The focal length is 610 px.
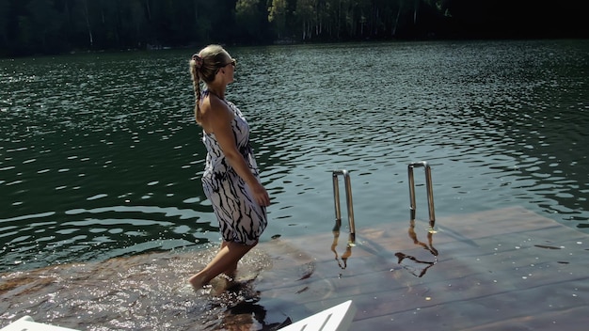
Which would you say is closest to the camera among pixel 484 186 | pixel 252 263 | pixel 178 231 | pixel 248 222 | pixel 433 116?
pixel 248 222

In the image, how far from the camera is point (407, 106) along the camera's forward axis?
25062 millimetres

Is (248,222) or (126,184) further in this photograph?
(126,184)

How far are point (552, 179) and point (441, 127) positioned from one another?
730cm

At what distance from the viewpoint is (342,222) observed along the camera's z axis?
9648 mm

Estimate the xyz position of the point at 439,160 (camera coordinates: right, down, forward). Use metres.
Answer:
(3.53, -0.13, 14.72)

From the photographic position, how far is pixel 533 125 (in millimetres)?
19266

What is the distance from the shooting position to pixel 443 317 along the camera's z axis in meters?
5.58

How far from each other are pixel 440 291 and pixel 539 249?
1832 millimetres

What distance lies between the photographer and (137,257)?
25.0ft

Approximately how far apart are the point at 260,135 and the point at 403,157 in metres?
6.37

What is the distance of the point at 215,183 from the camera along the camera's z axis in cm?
563

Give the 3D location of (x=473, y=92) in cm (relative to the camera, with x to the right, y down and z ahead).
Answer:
(857, -349, 2894)

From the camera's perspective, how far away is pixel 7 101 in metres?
33.5

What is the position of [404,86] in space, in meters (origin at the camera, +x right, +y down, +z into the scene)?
(6.04, -4.38, 33.34)

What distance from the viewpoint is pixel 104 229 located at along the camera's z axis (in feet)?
34.4

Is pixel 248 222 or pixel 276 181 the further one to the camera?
pixel 276 181

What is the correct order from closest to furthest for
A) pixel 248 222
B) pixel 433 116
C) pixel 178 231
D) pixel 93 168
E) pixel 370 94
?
pixel 248 222
pixel 178 231
pixel 93 168
pixel 433 116
pixel 370 94

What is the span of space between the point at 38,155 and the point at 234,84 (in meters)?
23.4

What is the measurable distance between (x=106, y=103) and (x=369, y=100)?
1341 centimetres

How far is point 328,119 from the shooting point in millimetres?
22578

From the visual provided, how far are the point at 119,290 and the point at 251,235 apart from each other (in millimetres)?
1744
